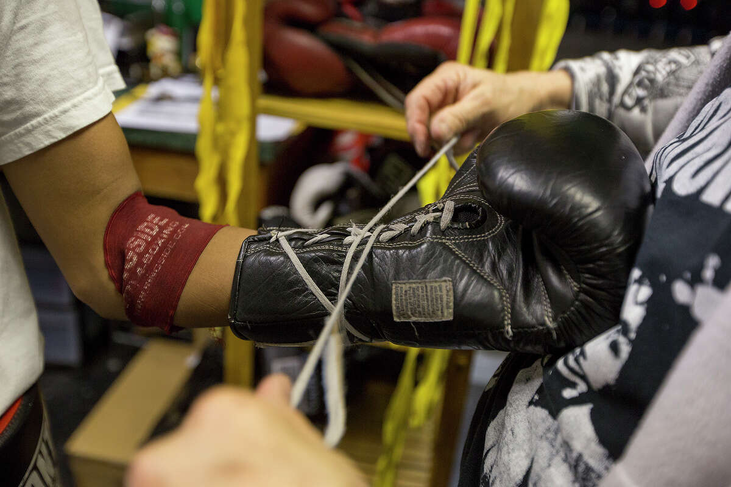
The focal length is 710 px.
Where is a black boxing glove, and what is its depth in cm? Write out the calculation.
Position in the image: (474, 250)
Opposite edges: (231, 323), (647, 198)
Size in pixels = sqrt((647 - 231)**2 + (323 - 198)**2) = 434 px
Physical size ~ 31.4 cm
Depth = focal length * physical size / size in pixels = 710 * 31.4 / 434 = 51.4 cm
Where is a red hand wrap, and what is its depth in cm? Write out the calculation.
Position in the image: (152, 257)
Opposite edges: (150, 325), (153, 205)
Size in pixels = sqrt((153 - 150)**2 + (325 - 205)**2) = 120 px
Physical size ~ 10.0 cm
Depth = focal length * physical size / size in pixels = 710 * 10.0 / 120 = 59.2 cm
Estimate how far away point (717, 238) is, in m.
0.420
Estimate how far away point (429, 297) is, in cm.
51.9
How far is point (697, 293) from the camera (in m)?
0.419
